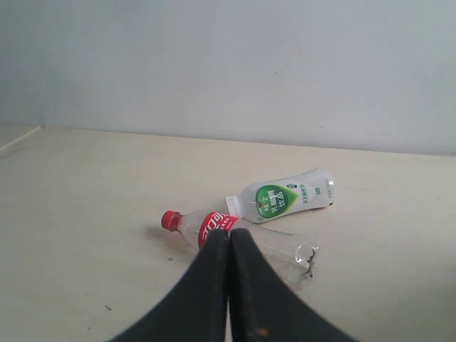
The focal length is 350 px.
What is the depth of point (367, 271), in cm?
47.4
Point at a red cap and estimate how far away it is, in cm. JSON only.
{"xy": [172, 217], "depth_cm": 56.0}
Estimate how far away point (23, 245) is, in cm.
60.9
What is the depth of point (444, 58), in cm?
60.2
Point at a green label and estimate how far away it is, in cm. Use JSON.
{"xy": [274, 199], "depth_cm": 54.8}
